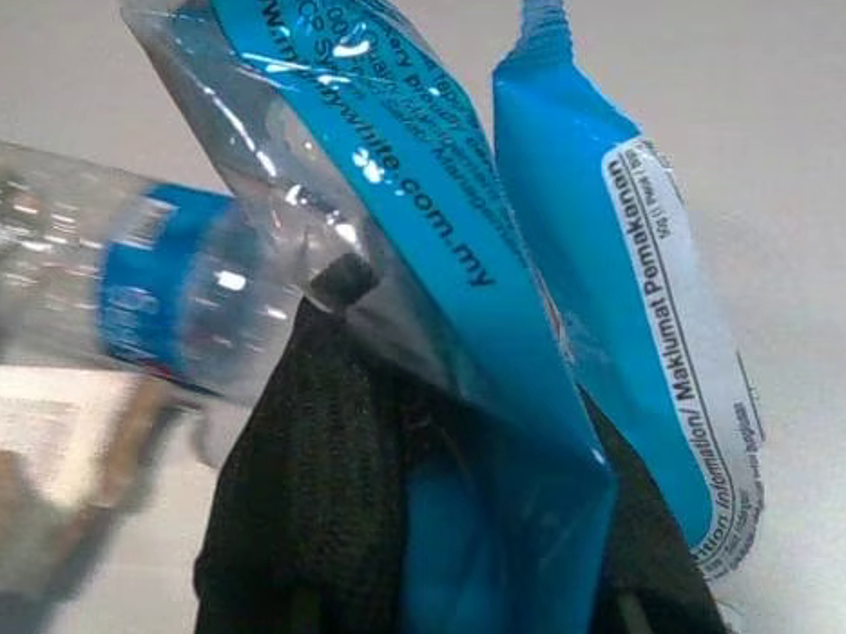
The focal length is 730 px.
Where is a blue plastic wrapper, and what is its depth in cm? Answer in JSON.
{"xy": [323, 107], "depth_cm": 6.9}
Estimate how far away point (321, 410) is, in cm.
6.5
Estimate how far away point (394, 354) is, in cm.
6.8
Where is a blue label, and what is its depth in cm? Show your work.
Pixel: (162, 234)
Edge pixels: (132, 361), (180, 187)
Size in pixels = sqrt((180 - 132)**2 + (361 - 187)**2) = 180 px
Real size ~ 4.7 cm
Distance from the camera = focal length * real size / size in pixels = 730 * 4.7 / 180 = 19.1 cm
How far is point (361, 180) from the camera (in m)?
0.07
